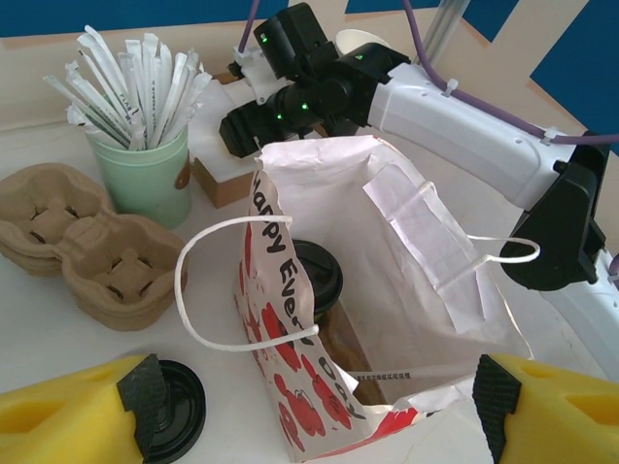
Query: Range to the spot at pixel (525, 103)?
A. 1382 millimetres
B. 761 millimetres
Result: B
Query: Estimate the camera's range to the spot at pixel (265, 402).
A. 432 millimetres
B. 213 millimetres
C. 105 millimetres
Result: A
Query: How far back from the lens is the spot at pixel (598, 182)?
A. 90 millimetres
B. 315 millimetres
C. 48 millimetres
D. 168 millimetres
Result: B
Query: Is the spot at pixel (331, 145) less than 200 millimetres away from where the picture was taken?
A. No
B. Yes
Result: A
Query: How far is the spot at pixel (297, 443) away from the spot at pixel (499, 431)?
A. 597 millimetres
B. 1090 millimetres
C. 327 millimetres
Result: C
Query: Identify the one closer to the camera: the spot at pixel (499, 431) or the spot at pixel (297, 443).
A. the spot at pixel (499, 431)
B. the spot at pixel (297, 443)
Result: A
Query: depth from camera for the spot at pixel (508, 59)
A. 198 millimetres
B. 762 millimetres
C. 388 millimetres
Result: B
